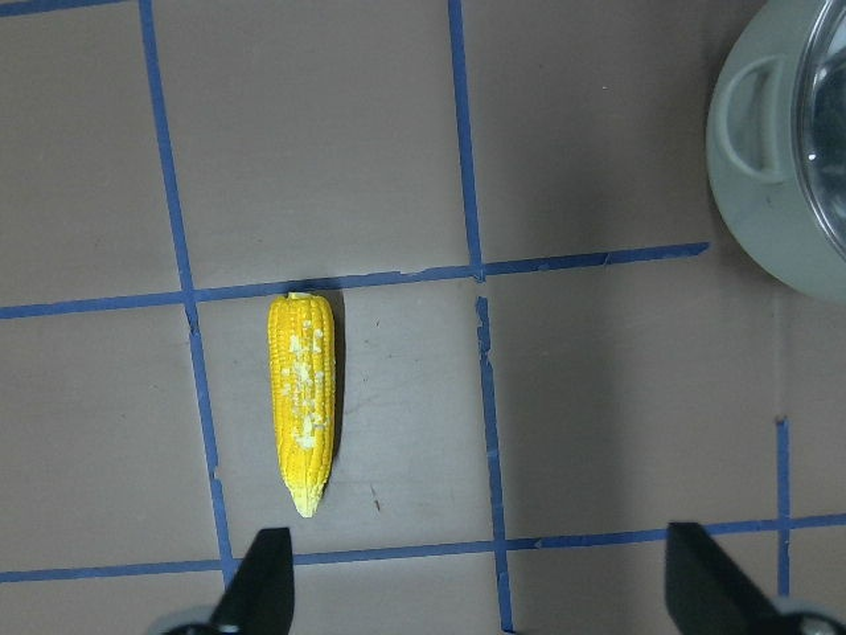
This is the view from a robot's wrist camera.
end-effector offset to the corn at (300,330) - 109 millimeters left, 16 millimeters up and 301 millimeters forward
